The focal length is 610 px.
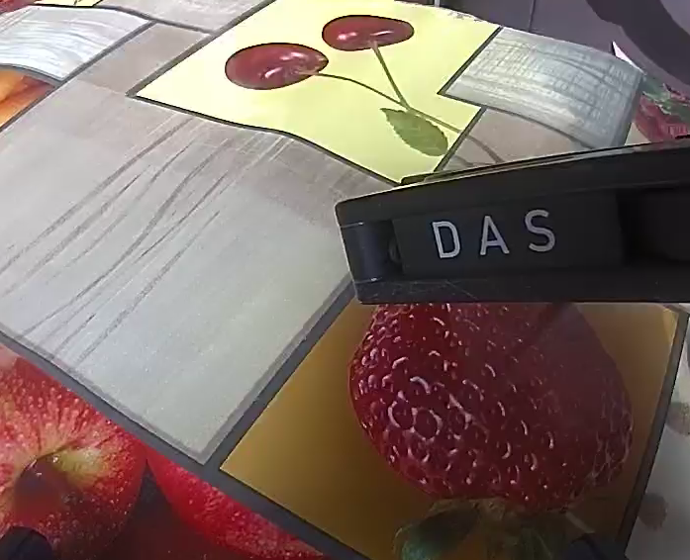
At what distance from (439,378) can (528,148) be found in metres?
0.098

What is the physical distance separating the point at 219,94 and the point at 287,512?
15.9cm

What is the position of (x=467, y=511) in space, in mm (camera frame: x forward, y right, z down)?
(115, 25, 46)

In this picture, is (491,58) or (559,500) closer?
(559,500)

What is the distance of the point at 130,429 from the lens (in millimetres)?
122

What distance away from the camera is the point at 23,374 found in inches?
5.13

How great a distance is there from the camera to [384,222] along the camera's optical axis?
0.324 ft

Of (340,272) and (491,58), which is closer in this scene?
(340,272)

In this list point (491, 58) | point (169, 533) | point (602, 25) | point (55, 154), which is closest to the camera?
point (169, 533)

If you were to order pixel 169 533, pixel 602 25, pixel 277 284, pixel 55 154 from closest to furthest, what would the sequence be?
1. pixel 169 533
2. pixel 277 284
3. pixel 55 154
4. pixel 602 25

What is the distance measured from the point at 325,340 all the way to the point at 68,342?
63 mm

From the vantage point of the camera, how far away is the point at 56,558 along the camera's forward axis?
10.1cm

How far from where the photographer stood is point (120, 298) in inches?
5.79

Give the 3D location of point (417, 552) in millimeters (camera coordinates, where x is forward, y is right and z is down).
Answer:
(109, 15, 52)

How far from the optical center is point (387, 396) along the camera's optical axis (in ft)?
0.432

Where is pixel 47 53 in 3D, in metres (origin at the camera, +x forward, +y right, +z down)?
(0.245, -0.134, -0.109)

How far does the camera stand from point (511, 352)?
0.141 meters

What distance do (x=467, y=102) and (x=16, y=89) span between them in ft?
0.603

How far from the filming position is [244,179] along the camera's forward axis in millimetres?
178

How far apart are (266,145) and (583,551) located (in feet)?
0.487

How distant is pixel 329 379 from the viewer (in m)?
0.134

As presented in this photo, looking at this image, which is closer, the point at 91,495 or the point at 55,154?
the point at 91,495
